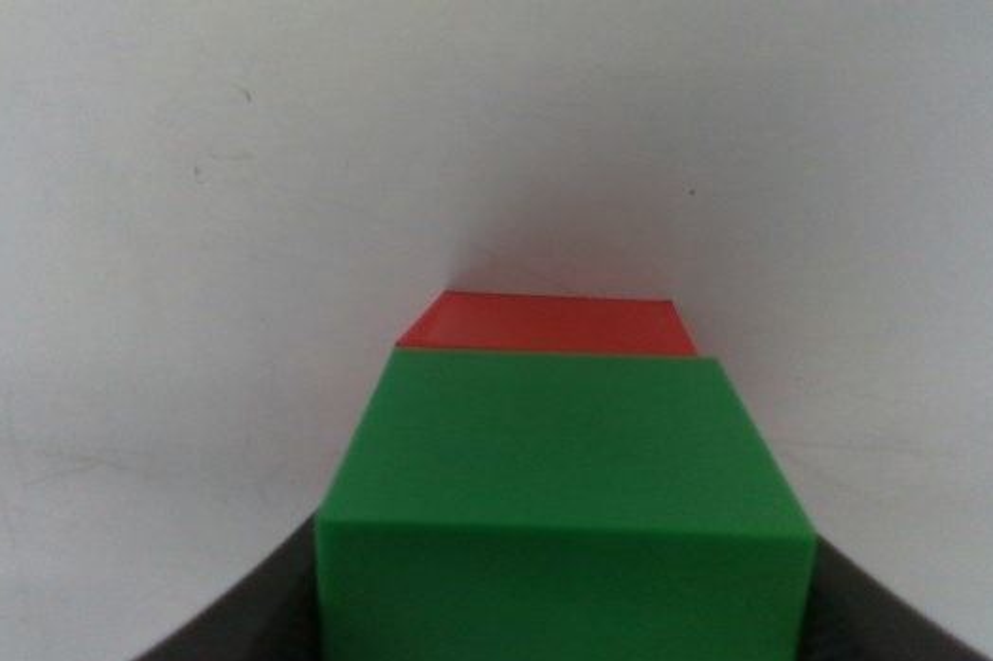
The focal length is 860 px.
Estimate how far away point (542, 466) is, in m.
0.098
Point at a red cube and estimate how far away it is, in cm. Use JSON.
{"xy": [548, 328], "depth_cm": 16.0}
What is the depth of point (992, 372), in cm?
17.7
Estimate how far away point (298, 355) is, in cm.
19.1
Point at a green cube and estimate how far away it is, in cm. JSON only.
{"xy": [567, 495], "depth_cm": 9.3}
